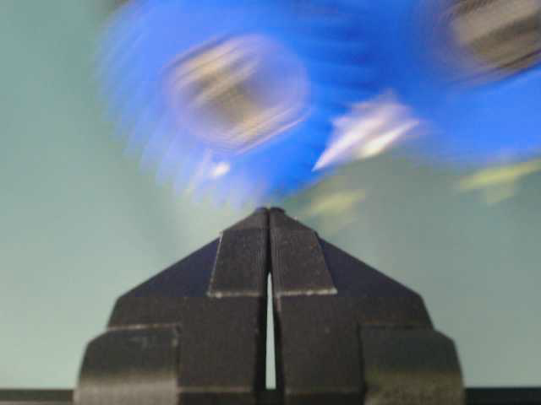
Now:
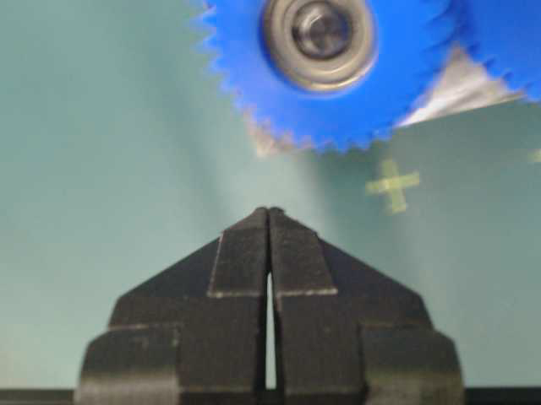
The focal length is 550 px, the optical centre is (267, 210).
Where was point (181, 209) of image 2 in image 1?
[144, 214]
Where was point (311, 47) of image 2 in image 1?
moved
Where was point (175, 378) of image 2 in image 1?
on the gripper
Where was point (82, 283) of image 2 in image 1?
[43, 281]
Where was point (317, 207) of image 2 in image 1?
hidden
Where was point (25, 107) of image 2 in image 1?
out of view
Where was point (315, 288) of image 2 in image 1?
on the gripper
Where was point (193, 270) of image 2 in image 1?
on the gripper
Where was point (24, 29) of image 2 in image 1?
out of view
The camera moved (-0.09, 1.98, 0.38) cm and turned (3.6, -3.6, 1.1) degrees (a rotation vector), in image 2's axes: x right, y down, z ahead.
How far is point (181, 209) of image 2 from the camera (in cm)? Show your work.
Match in image 1: (144, 214)
Lens distortion: small
Corrected for the turn = (144, 214) rotated by (-3.6, 3.6, -1.1) degrees = (180, 250)
Parallax in y = 250 - 209 = 41 px
Pixels from centre = 250 - 210 = 40 px
Depth = (focal length · move down - pixels from centre · move ahead) / parallax = (550 · 1.98 - 40 · 0.38) / 41 = (1089 - 15.2) / 41 = 1073.8 / 41 = 26.2 cm
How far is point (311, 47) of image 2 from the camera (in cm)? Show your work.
Match in image 1: it moved, so can't triangulate
Estimated depth ≈ 13.3 cm
